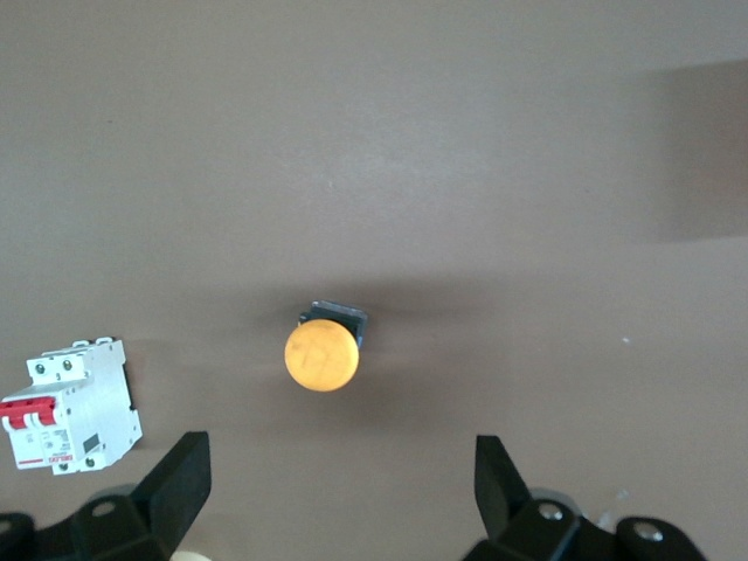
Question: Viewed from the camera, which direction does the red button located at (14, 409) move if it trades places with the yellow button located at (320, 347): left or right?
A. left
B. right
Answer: B.

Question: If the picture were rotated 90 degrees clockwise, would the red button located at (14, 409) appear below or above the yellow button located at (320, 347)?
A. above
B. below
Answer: A.

